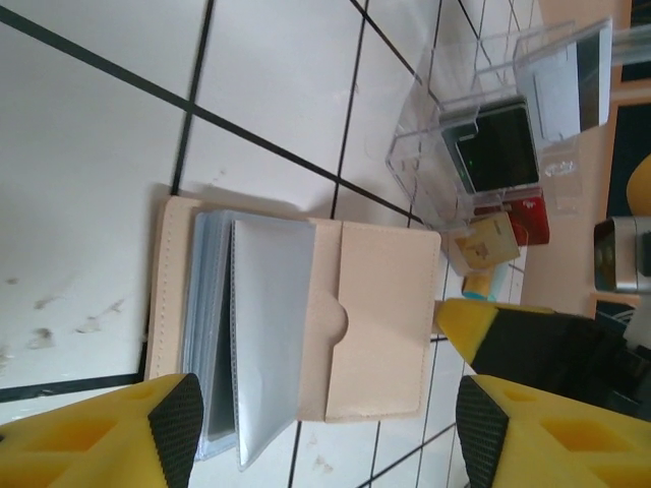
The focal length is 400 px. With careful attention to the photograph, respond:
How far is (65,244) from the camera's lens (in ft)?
0.391

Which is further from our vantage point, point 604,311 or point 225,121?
point 604,311

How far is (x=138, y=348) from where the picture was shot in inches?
5.55

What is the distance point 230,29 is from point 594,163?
0.771m

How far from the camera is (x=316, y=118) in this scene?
208 mm

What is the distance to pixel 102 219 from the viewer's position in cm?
12.7

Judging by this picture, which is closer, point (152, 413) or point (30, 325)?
point (152, 413)

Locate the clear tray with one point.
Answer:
(432, 122)

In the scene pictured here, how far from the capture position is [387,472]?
0.317m

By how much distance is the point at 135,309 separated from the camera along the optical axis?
13.9 centimetres

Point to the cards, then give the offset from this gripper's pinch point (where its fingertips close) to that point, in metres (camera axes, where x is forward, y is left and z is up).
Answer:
(498, 153), offset (0.192, -0.124, 0.101)

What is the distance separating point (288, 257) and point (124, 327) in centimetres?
7.3

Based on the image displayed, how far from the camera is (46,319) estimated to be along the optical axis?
4.59 inches

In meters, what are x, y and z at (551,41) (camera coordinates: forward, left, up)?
(0.254, -0.146, 0.131)

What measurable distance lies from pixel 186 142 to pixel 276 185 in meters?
0.050

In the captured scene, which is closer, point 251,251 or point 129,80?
point 129,80

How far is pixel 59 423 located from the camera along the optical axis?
0.223 feet

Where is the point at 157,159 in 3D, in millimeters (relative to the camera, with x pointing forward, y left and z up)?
(140, 58, 31)

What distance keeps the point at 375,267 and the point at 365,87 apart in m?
0.110

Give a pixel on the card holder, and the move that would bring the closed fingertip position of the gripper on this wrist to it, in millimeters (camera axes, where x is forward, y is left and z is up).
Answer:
(381, 315), offset (121, -30, -3)
